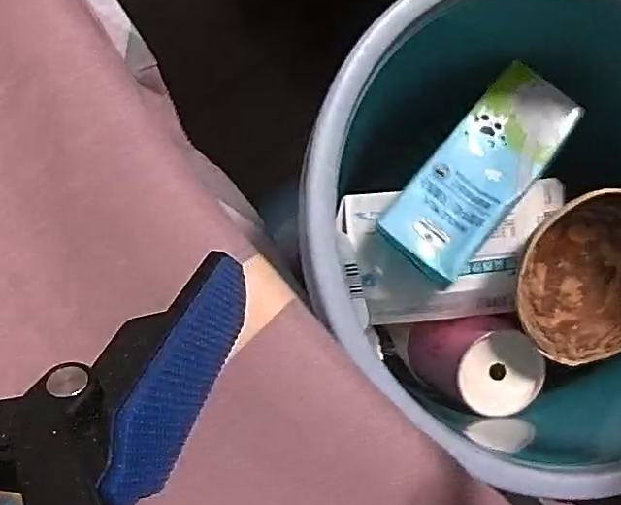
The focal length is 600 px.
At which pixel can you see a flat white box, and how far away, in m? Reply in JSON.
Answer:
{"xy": [402, 297], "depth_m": 0.318}

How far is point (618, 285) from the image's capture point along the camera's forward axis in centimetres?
32.8

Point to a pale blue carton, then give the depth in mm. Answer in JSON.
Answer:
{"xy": [481, 170], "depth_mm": 289}

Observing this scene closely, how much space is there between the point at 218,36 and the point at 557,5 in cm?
54.8

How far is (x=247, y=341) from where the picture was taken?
154 mm

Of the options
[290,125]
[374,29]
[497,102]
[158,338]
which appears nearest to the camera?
[158,338]

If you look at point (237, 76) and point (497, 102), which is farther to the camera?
point (237, 76)

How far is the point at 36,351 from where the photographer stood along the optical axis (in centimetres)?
15.2

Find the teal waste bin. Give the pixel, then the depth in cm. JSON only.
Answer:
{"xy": [428, 29], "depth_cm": 23.6}

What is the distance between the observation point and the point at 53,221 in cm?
15.6

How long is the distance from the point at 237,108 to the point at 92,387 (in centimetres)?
65.1

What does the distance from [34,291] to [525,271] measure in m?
0.24

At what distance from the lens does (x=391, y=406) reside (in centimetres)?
16.0

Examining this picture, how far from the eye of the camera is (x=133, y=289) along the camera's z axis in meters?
0.15

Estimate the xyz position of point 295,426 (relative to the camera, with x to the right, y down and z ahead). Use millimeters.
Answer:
(-5, 45, 151)

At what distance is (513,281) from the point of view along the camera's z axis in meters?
0.32

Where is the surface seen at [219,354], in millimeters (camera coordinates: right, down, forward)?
(-18, 20, 114)

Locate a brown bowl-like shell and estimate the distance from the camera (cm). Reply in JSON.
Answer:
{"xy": [593, 277], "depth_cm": 33.2}

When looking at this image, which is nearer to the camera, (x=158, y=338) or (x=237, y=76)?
(x=158, y=338)

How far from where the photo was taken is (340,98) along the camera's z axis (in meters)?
0.21

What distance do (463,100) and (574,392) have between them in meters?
0.18
